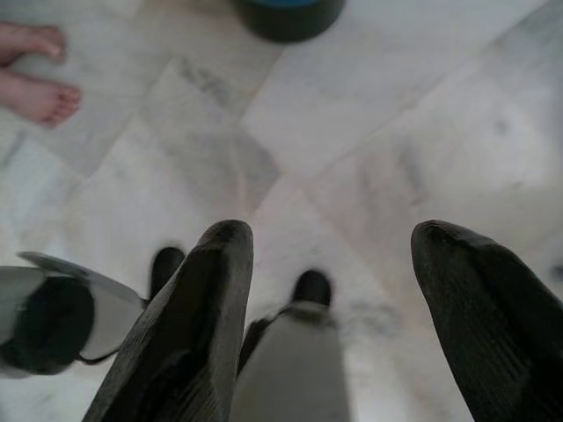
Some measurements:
camera depth of the spot at pixel (34, 18) (centimetres) ... 79.8
depth reading for the spot at pixel (120, 290) (centimetres) ... 39.1
the spot at pixel (96, 33) or the spot at pixel (367, 122) farther away ... spot at pixel (96, 33)
camera range to the spot at pixel (457, 299) (centimetres) ... 7.5
nearer of the spot at pixel (170, 294) and the spot at pixel (523, 33) ... spot at pixel (170, 294)
Euclidean the spot at pixel (34, 18)–the spot at pixel (523, 33) (centimetres) ... 100.3
the spot at pixel (96, 33) to the spot at pixel (170, 294) dist (centimetres) ... 88.0
Distance (the spot at pixel (120, 290), the spot at pixel (367, 122)) (centimetres) ... 47.7
